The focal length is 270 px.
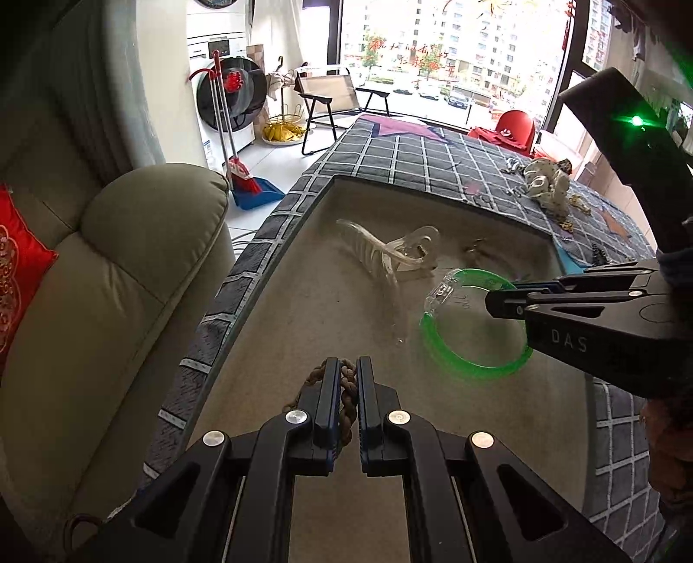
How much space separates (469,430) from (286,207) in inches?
9.41

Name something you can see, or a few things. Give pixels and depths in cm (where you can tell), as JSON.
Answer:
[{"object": "brown braided bracelet", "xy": [347, 401]}, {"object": "red cushion", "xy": [17, 277]}, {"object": "beige tray", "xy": [303, 329], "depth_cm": 15.9}]

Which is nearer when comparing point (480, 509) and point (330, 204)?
point (480, 509)

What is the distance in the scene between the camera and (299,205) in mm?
246

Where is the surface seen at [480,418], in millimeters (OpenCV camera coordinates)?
(76, 70, 130)

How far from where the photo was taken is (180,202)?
34.9 cm

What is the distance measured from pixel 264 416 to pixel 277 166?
1595 mm

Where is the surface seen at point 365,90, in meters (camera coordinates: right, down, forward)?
(0.101, -1.305, 1.327)

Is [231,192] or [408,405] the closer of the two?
[408,405]

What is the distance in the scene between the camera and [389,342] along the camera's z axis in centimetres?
15.8

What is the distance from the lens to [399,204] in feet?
0.700

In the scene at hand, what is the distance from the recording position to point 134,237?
1.020 ft

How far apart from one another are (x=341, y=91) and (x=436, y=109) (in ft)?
2.707

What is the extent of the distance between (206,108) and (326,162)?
4.323ft

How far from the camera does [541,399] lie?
0.135 metres

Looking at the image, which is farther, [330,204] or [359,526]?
[330,204]

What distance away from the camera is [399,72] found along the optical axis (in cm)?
146.1

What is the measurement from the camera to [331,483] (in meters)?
0.109
